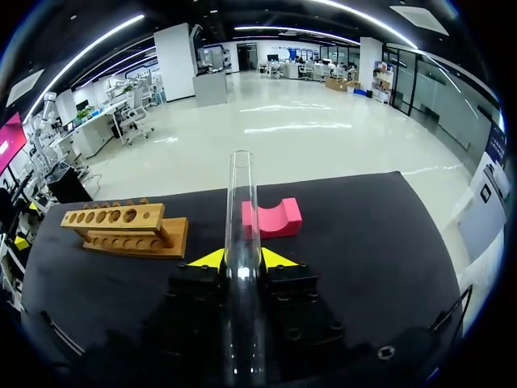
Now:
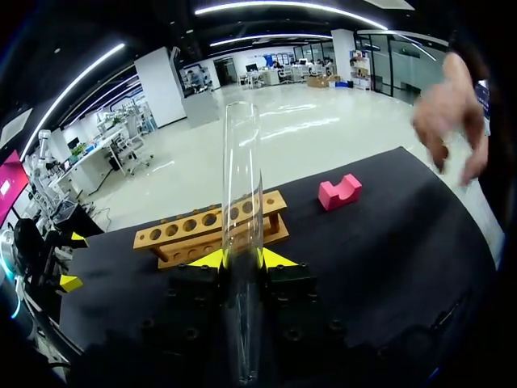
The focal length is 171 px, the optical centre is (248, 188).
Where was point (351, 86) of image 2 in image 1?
[370, 96]
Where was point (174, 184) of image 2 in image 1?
[166, 161]
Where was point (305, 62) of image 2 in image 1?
[328, 63]
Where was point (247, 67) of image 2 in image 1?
[268, 56]
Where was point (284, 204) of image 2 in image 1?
[156, 226]
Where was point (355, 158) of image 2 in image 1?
[355, 170]
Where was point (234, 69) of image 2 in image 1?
[256, 56]
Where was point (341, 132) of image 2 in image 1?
[347, 140]
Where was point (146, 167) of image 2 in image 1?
[145, 139]
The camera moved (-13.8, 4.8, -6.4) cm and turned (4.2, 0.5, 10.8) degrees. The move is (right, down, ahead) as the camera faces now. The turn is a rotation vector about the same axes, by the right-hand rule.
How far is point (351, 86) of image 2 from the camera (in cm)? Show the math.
Same point in image 1: (370, 96)
Lens distortion: too large to triangulate
Depth ≈ 425.5 cm
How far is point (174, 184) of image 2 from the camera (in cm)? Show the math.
Same point in image 1: (166, 161)
Lens distortion: too large to triangulate
Depth ≈ 195.8 cm
